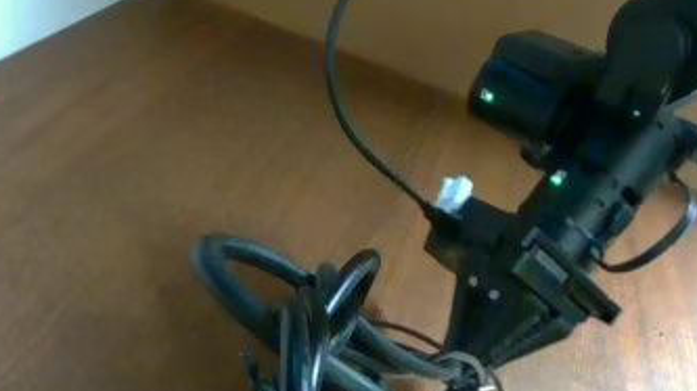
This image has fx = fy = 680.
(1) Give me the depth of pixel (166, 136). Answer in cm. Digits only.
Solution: 63.7
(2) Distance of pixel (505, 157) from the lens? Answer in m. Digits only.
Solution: 0.791
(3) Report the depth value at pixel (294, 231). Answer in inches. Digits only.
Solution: 22.9
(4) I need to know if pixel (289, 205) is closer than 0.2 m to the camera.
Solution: No.
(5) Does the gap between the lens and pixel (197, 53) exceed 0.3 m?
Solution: Yes.
